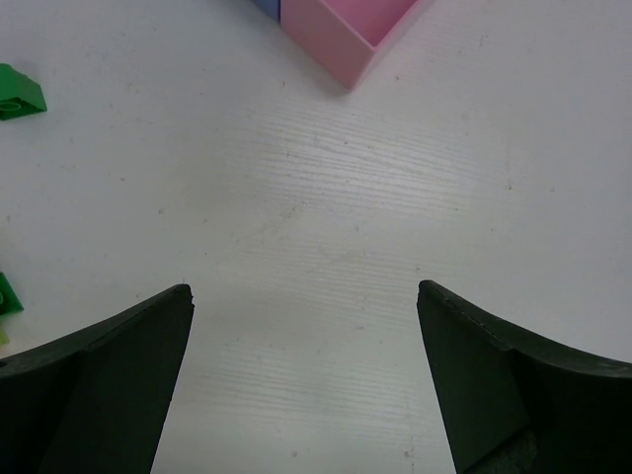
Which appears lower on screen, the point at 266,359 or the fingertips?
the point at 266,359

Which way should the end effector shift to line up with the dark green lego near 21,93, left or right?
left

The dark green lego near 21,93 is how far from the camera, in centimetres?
24.7

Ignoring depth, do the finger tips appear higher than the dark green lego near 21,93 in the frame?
no

